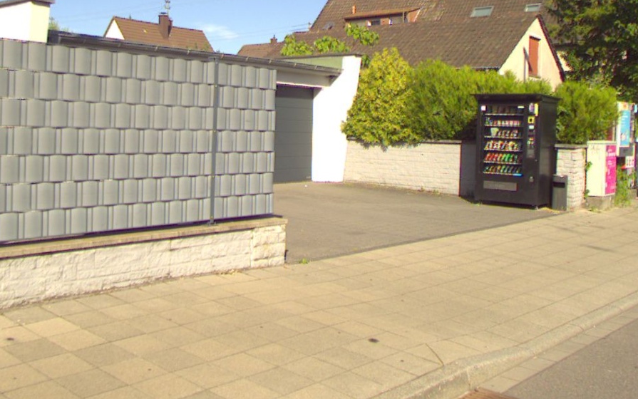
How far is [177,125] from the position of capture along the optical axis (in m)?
6.04

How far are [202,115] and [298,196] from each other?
6.65 metres

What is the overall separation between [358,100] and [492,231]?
22.2ft

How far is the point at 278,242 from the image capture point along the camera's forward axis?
7.08 m

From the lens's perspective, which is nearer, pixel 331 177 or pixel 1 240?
pixel 1 240

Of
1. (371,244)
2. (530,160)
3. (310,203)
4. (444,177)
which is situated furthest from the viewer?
(444,177)

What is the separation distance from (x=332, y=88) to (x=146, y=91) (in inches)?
435

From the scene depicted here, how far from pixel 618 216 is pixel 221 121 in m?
8.66

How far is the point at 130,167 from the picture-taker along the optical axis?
5660mm

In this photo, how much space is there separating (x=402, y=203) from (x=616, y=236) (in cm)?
335

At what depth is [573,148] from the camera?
13.4 m

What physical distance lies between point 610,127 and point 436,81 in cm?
332

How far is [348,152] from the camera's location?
1661 cm

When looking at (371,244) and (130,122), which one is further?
(371,244)

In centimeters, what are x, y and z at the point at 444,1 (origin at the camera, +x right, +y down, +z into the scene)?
(740, -1151, 4337)

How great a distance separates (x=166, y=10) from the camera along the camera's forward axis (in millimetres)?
55760

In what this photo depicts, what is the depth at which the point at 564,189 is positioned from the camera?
44.0ft

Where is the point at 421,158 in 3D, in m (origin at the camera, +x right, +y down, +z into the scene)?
(2.12, -0.86, 15.61)

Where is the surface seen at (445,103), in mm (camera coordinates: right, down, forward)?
(2561, -1924, 15122)

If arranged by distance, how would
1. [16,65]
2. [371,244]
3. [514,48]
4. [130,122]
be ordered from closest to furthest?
1. [16,65]
2. [130,122]
3. [371,244]
4. [514,48]

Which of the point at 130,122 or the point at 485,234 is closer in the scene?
the point at 130,122

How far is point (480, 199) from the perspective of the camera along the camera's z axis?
1403 cm

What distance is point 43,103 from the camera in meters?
4.95
